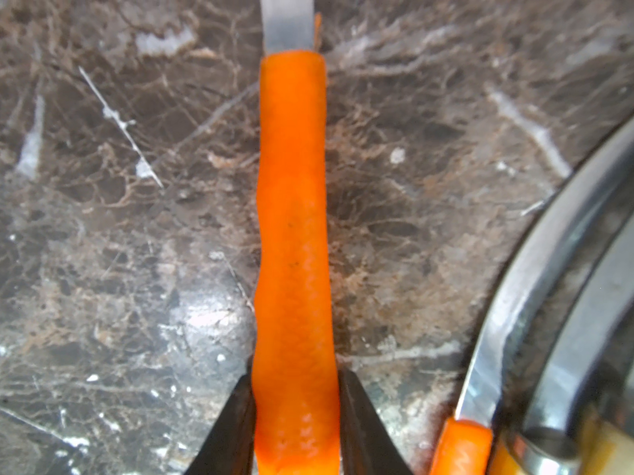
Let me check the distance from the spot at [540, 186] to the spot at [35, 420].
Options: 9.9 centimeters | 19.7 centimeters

19.7 centimeters

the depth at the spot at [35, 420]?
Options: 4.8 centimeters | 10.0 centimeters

10.0 centimeters

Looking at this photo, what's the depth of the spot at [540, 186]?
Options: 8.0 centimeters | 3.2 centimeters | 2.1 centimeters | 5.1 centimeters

8.0 centimeters

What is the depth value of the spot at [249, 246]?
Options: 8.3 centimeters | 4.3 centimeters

8.3 centimeters

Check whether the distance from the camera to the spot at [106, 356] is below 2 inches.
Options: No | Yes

No

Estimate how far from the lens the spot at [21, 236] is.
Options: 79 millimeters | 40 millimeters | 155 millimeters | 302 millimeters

79 millimeters

